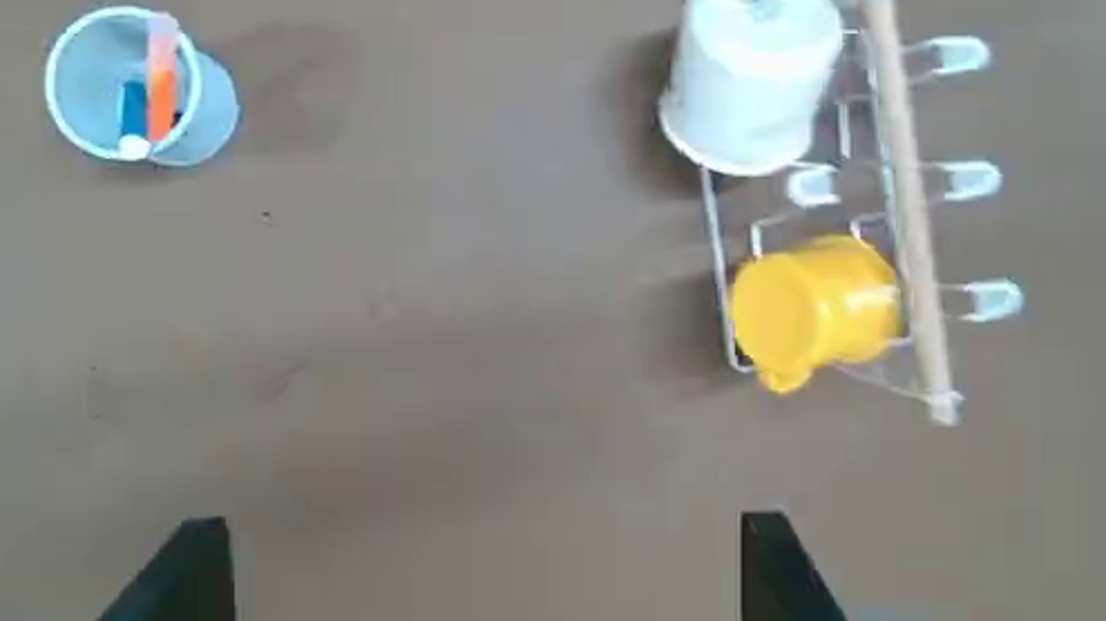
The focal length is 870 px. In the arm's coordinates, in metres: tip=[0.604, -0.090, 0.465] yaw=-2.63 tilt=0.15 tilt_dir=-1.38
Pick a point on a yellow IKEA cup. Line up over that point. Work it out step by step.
Yellow IKEA cup: pixel (818, 302)
Spot straight below the gripper: (502, 309)
Error right in the picture ≈ 0.166 m
Error up in the picture ≈ 0.016 m
Picture right, in the arm's axes = (cos(yaw), sin(yaw)) = (cos(-2.63), sin(-2.63)) = (-0.872, -0.490)
Picture up, in the arm's axes = (-sin(yaw), cos(yaw)) = (0.490, -0.872)
Move = error right × picture right + error up × picture up = 0.166 × (-0.872, -0.490) + 0.016 × (0.490, -0.872) = (-0.137, -0.095) m
New position = tip + move = (0.604, -0.090) + (-0.137, -0.095) = (0.467, -0.185) m
Length of the move = √((-0.137)² + (-0.095)²) = 0.167 m
Already lined up (within 0.02 m)? 0.167 ≥ 0.02, so no
